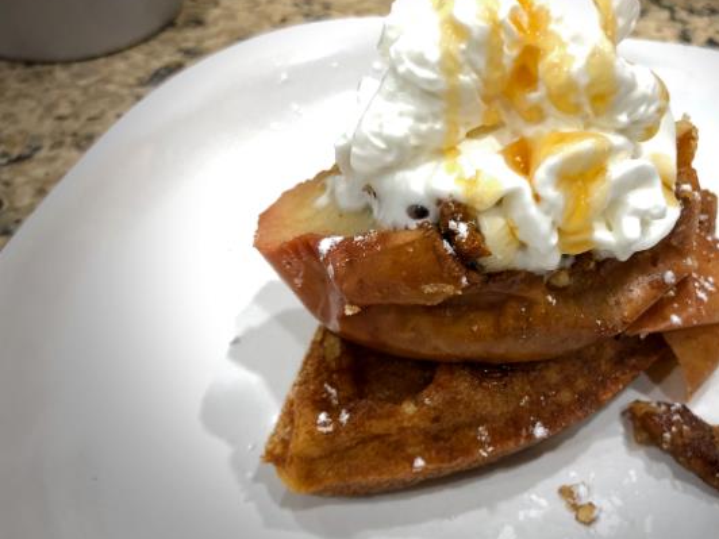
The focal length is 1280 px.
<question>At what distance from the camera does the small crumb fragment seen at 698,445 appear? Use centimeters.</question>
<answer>Approximately 29.1 cm.</answer>
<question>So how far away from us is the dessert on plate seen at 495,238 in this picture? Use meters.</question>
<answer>Approximately 0.273 m.</answer>
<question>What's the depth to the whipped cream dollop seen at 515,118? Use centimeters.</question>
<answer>Approximately 28.0 cm.</answer>
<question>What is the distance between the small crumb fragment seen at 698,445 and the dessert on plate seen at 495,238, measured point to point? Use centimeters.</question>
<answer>Approximately 6.9 cm.</answer>
